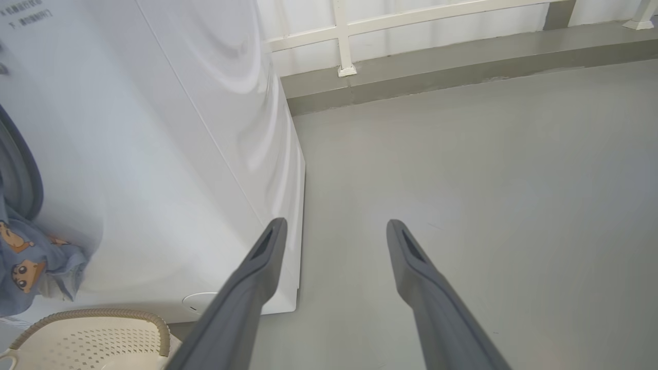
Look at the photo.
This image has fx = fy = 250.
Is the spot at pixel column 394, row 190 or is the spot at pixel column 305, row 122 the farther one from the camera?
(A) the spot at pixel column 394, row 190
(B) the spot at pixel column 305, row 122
B
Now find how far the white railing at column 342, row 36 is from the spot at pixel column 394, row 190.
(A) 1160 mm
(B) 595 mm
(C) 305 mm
B
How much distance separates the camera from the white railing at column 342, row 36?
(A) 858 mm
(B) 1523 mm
A
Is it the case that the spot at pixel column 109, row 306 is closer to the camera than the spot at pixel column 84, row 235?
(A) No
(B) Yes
A
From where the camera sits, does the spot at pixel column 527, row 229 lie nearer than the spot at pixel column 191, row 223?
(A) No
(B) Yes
A
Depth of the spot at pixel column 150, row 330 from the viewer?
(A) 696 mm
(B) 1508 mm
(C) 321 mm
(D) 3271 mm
C
